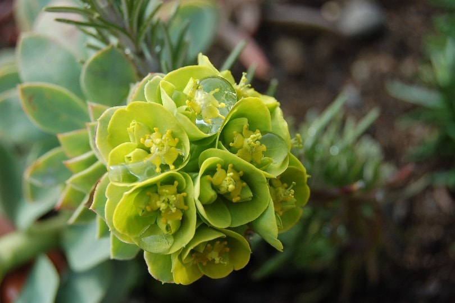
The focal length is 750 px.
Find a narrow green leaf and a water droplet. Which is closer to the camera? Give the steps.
Narrow green leaf: at (415, 94), depth ~ 20.7 cm
Water droplet: at (213, 102), depth ~ 10.7 cm
Comparison: 10.7 < 20.7
Answer: water droplet
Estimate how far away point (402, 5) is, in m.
0.242
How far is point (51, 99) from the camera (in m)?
0.147
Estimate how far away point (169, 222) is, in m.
0.106
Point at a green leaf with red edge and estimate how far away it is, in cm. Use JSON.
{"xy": [53, 107], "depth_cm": 14.7}
